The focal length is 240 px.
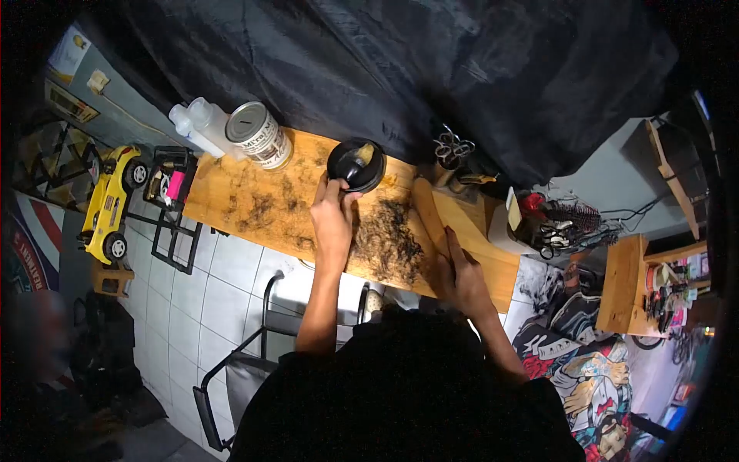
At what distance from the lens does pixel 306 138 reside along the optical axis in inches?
18.33

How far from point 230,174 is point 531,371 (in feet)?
5.046

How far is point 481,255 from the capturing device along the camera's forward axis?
0.420 metres

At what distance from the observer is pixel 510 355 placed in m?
0.300

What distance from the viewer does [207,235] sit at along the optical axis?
1404mm

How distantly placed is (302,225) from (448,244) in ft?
0.881

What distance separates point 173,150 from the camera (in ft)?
2.625

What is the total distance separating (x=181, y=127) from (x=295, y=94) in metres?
0.263

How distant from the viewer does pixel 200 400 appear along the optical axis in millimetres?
518

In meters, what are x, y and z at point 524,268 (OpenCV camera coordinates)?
(0.995, 0.196, 1.224)

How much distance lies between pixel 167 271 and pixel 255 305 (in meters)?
0.907

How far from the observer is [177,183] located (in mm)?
779

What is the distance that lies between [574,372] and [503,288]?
2.828 feet

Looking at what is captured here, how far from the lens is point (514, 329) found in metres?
1.182

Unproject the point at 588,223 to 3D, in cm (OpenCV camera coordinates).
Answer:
(68.4, -4.1, 47.7)

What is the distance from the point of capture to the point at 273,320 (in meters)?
1.287

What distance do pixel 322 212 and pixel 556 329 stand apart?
1.349m

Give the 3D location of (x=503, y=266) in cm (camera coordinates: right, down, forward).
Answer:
(27.1, 5.8, 40.6)
